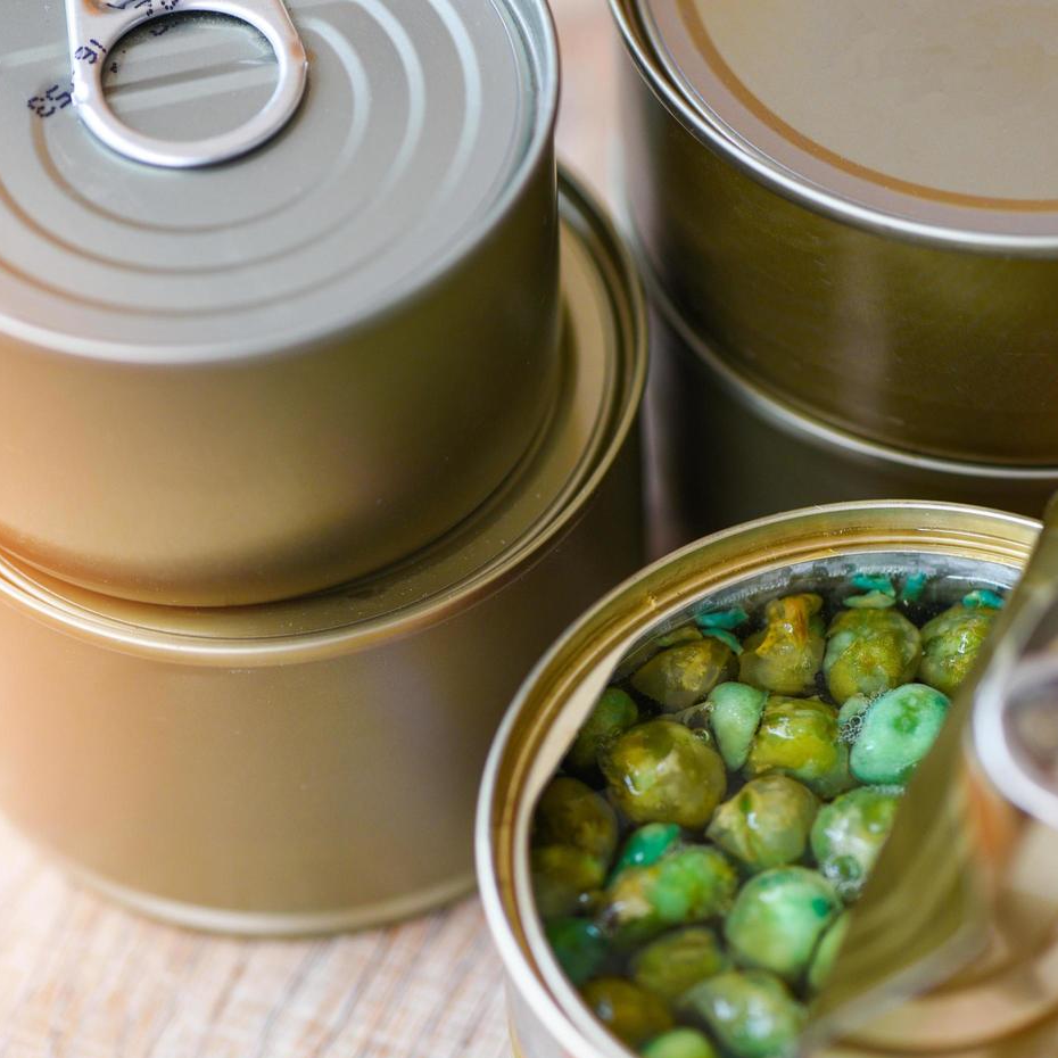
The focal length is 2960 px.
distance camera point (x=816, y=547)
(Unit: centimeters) Around 27cm.
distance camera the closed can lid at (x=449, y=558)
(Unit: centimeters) Around 28cm.
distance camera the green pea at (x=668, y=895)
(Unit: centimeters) Around 25cm.
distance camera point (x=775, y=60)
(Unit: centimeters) Around 29cm.
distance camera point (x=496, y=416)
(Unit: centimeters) Around 28cm.
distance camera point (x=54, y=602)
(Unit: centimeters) Around 28cm.
